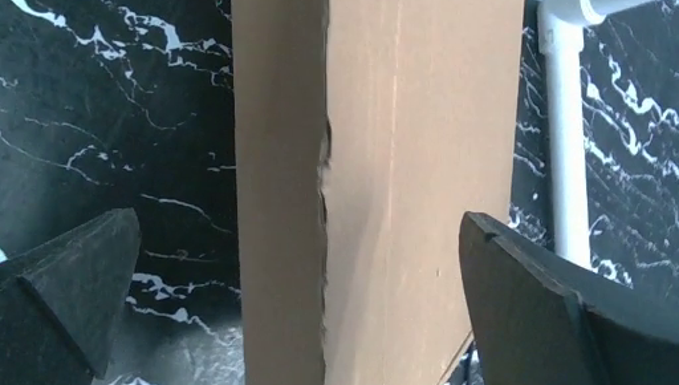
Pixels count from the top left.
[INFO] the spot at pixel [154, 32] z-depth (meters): 0.301
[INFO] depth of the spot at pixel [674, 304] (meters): 0.582
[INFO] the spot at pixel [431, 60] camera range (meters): 0.206
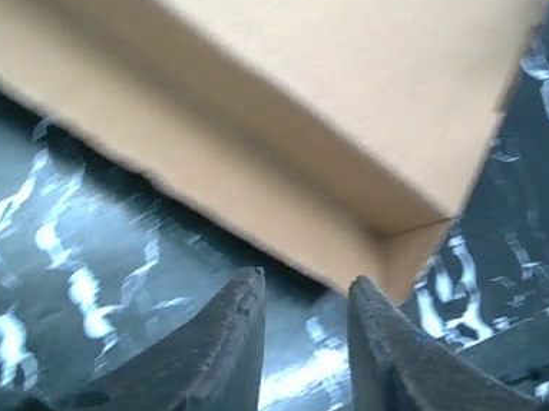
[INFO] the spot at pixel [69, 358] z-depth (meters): 0.257
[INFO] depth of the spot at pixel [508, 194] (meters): 0.360
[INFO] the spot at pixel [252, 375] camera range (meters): 0.121
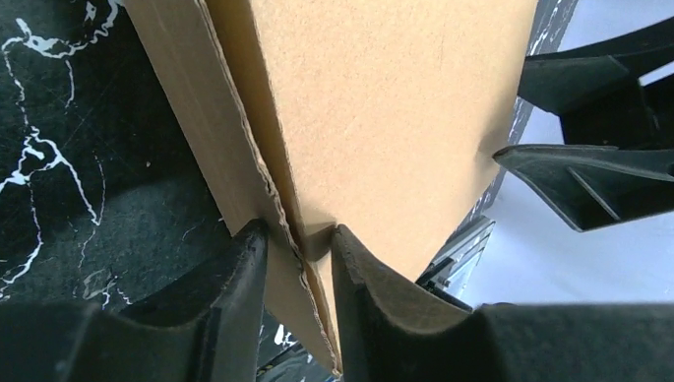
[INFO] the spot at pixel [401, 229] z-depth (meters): 0.198
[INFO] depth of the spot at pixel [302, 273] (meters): 0.146
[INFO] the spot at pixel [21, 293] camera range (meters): 0.128
